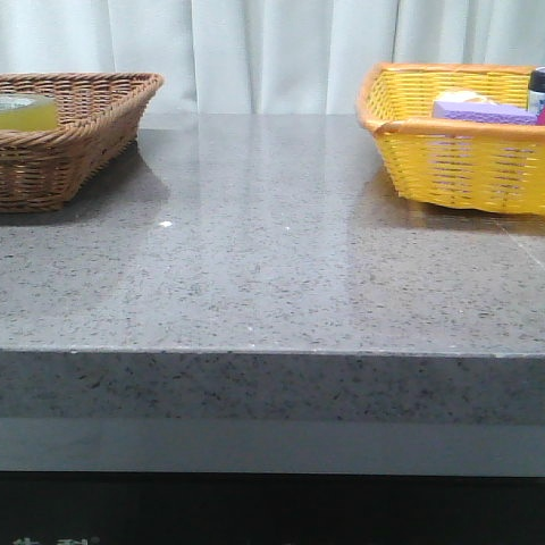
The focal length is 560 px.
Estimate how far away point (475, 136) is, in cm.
34.1
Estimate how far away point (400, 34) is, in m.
0.789
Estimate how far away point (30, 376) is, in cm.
25.7
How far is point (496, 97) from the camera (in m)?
0.675
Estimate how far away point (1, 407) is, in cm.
26.4
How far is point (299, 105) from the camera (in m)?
0.840
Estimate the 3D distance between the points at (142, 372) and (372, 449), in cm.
12.9
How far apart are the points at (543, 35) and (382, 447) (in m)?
0.756
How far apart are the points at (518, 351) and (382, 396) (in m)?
0.064
